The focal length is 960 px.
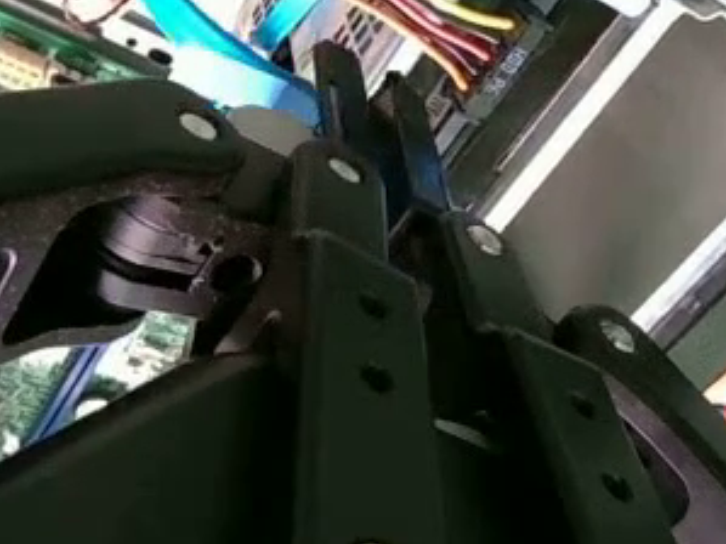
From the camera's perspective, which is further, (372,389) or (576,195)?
(576,195)

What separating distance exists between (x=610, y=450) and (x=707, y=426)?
0.093ft

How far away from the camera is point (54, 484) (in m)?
0.07

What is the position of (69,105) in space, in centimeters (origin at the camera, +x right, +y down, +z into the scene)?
(-3.2, -1.8, 10.1)

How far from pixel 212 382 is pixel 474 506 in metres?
0.03

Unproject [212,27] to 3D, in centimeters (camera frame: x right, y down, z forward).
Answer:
(-2.4, -3.9, 15.0)

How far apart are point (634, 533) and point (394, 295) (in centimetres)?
3.1

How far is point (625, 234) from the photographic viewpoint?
0.27 metres

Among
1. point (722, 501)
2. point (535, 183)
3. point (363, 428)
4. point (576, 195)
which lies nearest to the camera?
point (363, 428)

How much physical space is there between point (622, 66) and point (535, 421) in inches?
5.00

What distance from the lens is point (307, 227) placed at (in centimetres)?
10.5

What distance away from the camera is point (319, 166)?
0.12m

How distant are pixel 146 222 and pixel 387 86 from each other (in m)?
0.06

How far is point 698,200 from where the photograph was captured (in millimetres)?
243

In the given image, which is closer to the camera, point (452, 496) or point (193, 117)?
point (452, 496)

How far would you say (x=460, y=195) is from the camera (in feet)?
0.71

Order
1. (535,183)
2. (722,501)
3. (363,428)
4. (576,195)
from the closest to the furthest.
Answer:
(363,428) → (722,501) → (535,183) → (576,195)

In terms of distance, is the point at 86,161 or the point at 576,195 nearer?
the point at 86,161

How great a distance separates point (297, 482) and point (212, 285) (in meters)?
0.05

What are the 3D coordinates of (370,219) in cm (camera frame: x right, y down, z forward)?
(0.1, -0.6, 11.4)

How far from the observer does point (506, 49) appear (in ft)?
0.60

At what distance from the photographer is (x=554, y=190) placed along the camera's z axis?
0.32 m

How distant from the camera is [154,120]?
107mm
